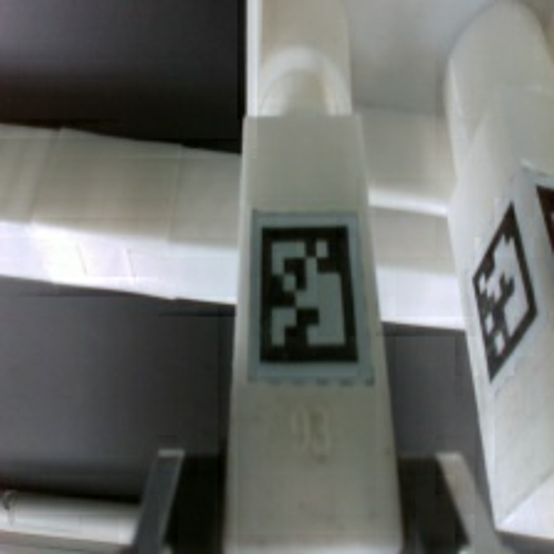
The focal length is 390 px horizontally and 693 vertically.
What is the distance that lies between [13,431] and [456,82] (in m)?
0.315

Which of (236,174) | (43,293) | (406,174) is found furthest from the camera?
(43,293)

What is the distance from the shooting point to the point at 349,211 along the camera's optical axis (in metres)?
0.079

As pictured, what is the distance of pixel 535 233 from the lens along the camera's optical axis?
0.301 feet

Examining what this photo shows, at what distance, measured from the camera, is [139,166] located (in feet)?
0.504

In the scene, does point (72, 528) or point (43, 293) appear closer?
point (43, 293)

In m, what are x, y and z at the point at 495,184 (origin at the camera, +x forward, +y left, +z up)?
(0.105, -0.058, 0.013)

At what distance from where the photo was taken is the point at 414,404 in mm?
251

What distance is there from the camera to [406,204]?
0.130 metres

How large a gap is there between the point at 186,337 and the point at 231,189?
0.092 meters

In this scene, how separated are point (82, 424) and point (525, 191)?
0.282 m

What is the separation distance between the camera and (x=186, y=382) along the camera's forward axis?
0.250 m

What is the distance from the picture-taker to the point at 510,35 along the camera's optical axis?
0.129 meters

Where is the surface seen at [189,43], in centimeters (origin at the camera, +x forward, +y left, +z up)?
(14.2, 3.3, 4.7)

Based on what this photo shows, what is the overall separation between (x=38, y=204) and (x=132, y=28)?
51 millimetres

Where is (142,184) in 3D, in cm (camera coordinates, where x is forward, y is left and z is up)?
(15.1, 5.3, 1.9)

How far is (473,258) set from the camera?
11.0 cm

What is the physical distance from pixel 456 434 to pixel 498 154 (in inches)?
7.50

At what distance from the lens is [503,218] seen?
101mm

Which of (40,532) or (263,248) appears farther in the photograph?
(40,532)

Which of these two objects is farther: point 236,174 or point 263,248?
point 236,174

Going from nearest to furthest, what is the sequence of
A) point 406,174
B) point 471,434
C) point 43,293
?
1. point 406,174
2. point 43,293
3. point 471,434

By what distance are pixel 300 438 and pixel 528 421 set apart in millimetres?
57
